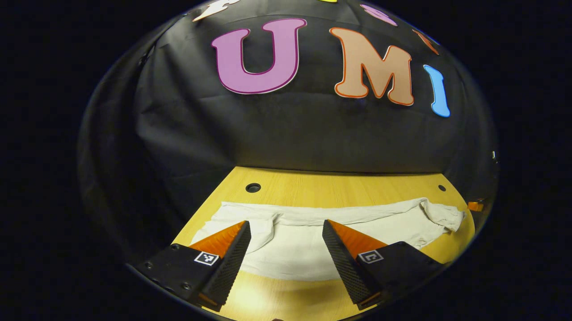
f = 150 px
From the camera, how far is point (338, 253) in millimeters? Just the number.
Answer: 83
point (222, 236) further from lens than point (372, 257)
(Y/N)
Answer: Y
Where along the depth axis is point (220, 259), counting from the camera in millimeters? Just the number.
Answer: 65
